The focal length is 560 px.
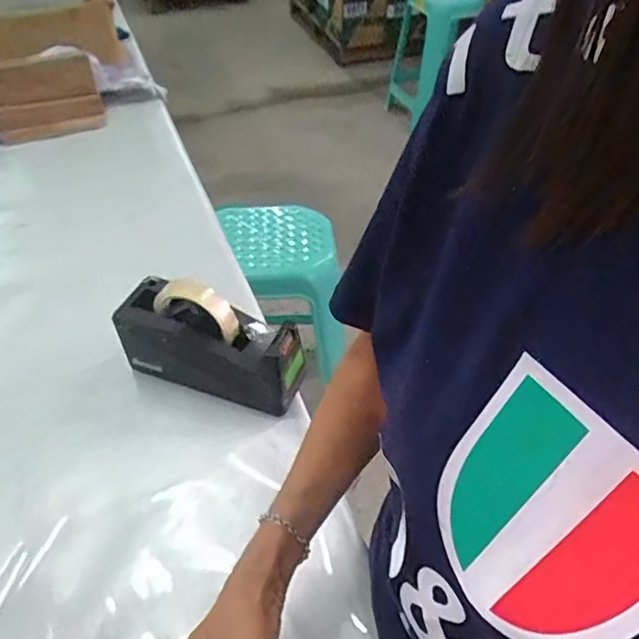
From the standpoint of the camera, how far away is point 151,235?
1.18m

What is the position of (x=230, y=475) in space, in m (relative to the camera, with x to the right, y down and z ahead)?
(-0.090, 0.157, 0.561)

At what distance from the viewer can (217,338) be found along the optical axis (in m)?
0.59

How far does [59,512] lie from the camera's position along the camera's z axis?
532 millimetres

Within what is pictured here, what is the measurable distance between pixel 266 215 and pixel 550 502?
1049 mm

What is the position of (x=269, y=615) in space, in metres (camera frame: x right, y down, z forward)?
(-0.031, 0.185, 0.349)

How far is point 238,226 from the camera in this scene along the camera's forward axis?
3.871 feet

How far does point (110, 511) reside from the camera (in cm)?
53.7

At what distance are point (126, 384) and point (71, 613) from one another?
0.814 ft

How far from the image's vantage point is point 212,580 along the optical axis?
493 mm

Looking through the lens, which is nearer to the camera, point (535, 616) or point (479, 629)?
point (535, 616)

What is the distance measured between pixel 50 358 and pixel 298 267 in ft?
1.88

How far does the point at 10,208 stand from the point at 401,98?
1.79m

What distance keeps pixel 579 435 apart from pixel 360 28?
245.2 centimetres

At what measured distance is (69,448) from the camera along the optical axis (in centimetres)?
58.7

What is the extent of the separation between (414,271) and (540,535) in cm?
13.2

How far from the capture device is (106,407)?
625mm

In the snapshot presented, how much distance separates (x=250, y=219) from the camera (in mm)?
1199

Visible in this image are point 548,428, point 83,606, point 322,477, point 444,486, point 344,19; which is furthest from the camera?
point 344,19

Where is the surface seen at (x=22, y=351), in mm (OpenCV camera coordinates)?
(-366, 39, 688)

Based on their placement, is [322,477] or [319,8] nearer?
[322,477]

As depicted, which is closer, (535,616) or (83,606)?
(535,616)

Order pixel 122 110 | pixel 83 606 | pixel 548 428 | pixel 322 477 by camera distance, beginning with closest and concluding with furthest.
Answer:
1. pixel 548 428
2. pixel 322 477
3. pixel 83 606
4. pixel 122 110
